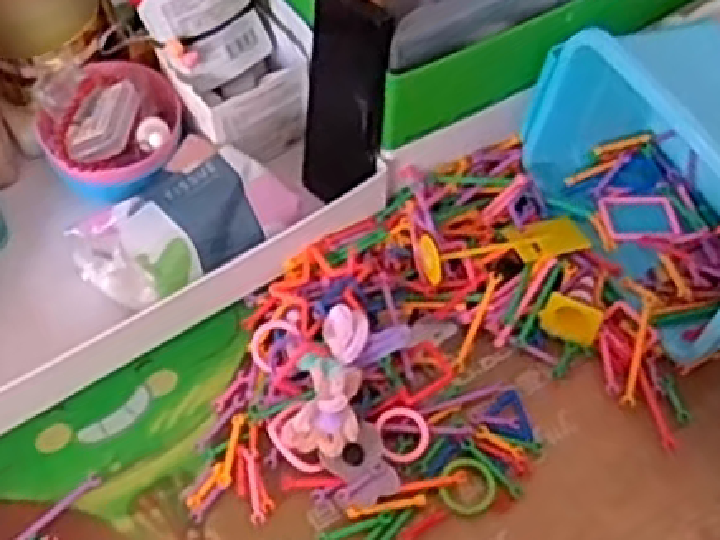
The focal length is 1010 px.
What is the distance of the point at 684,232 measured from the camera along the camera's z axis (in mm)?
620

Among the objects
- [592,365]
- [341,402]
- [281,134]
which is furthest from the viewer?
[281,134]

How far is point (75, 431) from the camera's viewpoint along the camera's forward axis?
1.817 feet

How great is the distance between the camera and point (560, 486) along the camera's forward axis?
541 millimetres

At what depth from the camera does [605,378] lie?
0.575 metres

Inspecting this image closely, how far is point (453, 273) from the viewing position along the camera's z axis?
0.601 meters

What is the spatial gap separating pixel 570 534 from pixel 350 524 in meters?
0.113

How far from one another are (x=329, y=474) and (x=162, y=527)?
9.2 centimetres

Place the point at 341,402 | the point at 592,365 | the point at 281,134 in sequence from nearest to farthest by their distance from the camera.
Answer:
the point at 341,402 → the point at 592,365 → the point at 281,134

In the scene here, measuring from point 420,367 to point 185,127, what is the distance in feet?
0.664

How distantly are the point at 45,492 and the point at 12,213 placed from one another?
179 millimetres

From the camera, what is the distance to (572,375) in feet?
1.895

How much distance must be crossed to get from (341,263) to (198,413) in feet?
0.391

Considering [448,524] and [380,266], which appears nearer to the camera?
[448,524]

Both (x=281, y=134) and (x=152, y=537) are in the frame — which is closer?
(x=152, y=537)

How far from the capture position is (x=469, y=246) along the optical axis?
611 mm

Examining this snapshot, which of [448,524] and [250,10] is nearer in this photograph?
[448,524]

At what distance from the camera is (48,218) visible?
61.8 cm

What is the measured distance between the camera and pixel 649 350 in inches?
22.67

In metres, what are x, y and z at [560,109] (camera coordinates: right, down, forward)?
(0.117, -0.094, 0.603)

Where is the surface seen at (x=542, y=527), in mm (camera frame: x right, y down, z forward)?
(94, 133, 532)

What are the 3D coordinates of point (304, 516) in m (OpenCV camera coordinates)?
(-0.029, 0.129, 0.532)

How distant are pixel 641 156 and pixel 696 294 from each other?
0.348ft
